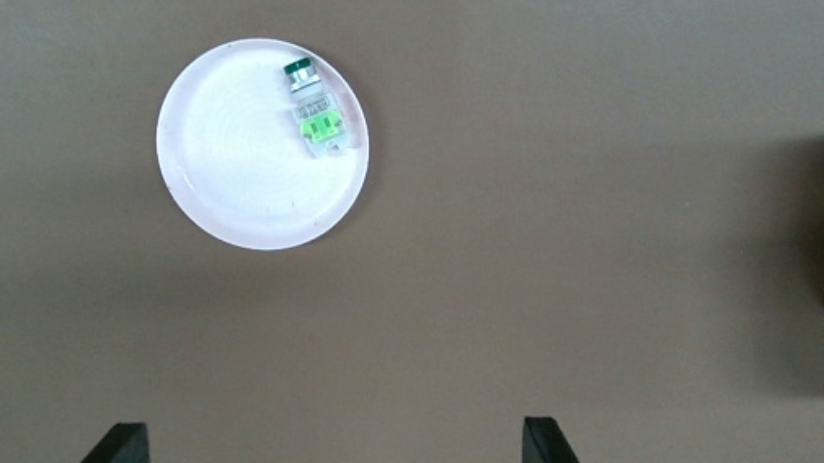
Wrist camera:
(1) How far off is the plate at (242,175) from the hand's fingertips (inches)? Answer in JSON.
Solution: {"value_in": 16.7}
